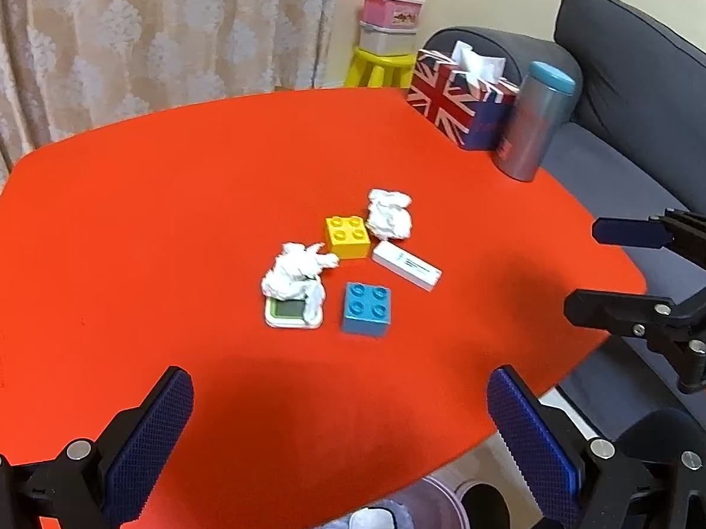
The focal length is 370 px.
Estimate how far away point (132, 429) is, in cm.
7.3
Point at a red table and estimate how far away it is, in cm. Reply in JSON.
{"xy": [129, 238], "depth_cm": 28.7}
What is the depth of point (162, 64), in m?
0.92
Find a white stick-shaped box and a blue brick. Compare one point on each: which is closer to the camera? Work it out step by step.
White stick-shaped box: pixel (406, 266), depth ≈ 29.6 cm
Blue brick: pixel (366, 308), depth ≈ 25.1 cm
Compare the depths: 25.1 < 29.6
Closer: blue brick
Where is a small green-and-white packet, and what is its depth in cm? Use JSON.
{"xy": [292, 312], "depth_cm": 25.3}
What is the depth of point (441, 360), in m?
0.25
